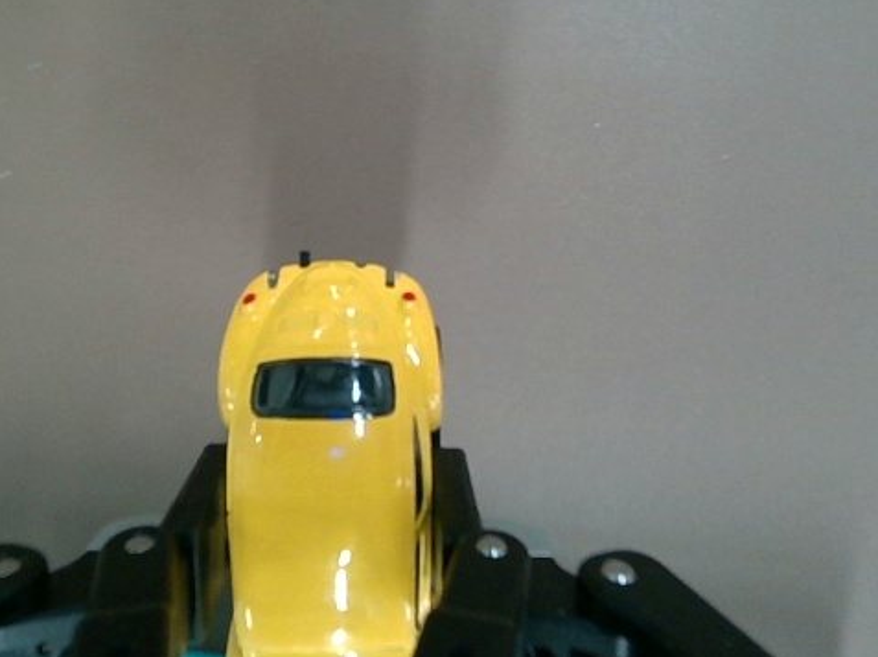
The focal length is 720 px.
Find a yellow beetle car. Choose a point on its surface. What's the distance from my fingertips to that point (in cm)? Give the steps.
Where the fingertips would meet: pixel (338, 488), depth ≈ 16.4 cm
Yellow beetle car: pixel (330, 368), depth ≈ 13.0 cm
Ahead = object depth - fingertip depth = 13.0 - 16.4 = -3.4 cm
Right of the fingertips ≈ 0.1 cm
Down from the fingertips ≈ -3.4 cm
Distance = √(ahead² + right² + down²) = √((-3.4)² + 0.1² + (-3.4)²) = 4.8 cm
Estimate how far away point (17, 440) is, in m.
0.271
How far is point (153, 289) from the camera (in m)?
0.263
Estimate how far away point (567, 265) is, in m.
0.250
